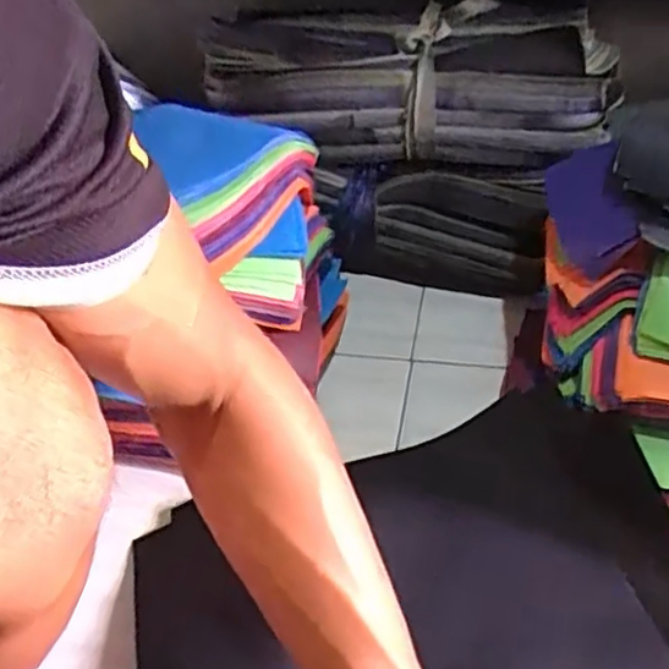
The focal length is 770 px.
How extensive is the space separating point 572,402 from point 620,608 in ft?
0.526

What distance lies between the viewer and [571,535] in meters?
0.591

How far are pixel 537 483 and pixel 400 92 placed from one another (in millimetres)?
416

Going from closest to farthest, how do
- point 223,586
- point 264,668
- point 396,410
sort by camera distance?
point 264,668 < point 223,586 < point 396,410

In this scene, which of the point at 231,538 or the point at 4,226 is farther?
the point at 231,538

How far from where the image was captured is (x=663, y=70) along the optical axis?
3.005ft

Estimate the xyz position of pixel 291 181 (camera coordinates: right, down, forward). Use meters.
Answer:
(-0.035, -0.127, 0.644)

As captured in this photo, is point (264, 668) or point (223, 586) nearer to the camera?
point (264, 668)

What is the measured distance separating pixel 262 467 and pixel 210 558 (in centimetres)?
28.0

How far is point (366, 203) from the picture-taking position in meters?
0.806

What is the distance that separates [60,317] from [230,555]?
20.4 cm

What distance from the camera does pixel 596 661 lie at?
52.1cm

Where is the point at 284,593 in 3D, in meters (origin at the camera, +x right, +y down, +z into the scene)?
(-0.024, 0.124, 0.375)

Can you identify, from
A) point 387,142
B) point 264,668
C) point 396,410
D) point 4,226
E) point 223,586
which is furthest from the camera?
point 387,142

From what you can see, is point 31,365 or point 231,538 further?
point 231,538

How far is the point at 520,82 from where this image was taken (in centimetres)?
76.1

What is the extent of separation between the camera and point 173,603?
588mm

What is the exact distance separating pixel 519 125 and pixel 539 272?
0.152 meters

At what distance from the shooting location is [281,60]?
0.827 metres

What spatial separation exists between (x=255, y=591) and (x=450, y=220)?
1.630ft

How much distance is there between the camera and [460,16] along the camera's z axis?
0.807m

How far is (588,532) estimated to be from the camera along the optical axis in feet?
1.930

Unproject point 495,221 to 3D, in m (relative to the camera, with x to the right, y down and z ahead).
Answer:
(0.164, -0.114, 0.773)
